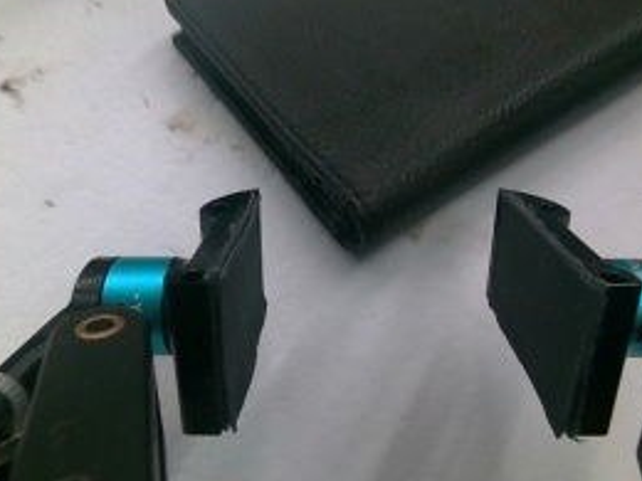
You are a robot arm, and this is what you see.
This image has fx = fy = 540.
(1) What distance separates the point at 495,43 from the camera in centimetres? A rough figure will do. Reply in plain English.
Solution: The point at 495,43 appears at a camera distance of 14 cm.
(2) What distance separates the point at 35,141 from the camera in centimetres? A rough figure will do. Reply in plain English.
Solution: The point at 35,141 appears at a camera distance of 14 cm.
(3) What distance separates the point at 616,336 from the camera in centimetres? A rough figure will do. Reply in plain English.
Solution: The point at 616,336 appears at a camera distance of 7 cm.
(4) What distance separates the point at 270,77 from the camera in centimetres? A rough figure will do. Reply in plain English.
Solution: The point at 270,77 appears at a camera distance of 14 cm.
